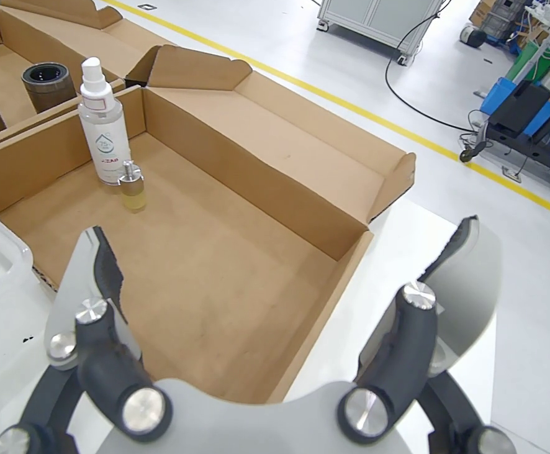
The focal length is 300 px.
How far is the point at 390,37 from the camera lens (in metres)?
2.22

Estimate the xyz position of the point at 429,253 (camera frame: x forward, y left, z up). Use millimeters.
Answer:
(403, -206, -36)

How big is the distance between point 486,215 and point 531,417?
901 mm

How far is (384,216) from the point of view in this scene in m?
0.43

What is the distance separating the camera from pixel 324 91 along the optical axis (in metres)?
1.88

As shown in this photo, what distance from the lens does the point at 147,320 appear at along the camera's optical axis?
0.27 m

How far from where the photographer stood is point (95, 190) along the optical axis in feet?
1.10

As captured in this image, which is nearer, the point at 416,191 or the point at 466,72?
the point at 416,191

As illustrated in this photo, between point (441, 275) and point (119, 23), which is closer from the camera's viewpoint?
point (441, 275)

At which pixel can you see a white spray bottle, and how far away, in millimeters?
(103,133), 288 millimeters

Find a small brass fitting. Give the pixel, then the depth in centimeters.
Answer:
[132,192], 30.7 centimeters

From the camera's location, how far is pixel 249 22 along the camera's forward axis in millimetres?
2360

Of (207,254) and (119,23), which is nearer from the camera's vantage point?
(207,254)

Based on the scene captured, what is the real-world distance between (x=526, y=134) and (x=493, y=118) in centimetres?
29.7

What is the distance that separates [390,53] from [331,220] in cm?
289.9

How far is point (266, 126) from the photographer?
0.43m

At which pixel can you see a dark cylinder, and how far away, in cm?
(47, 87), 32.0 cm

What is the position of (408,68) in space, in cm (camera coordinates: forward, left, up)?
(242.0, -113.0, 134.3)

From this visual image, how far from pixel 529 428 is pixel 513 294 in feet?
1.67

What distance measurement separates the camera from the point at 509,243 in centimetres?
140.4
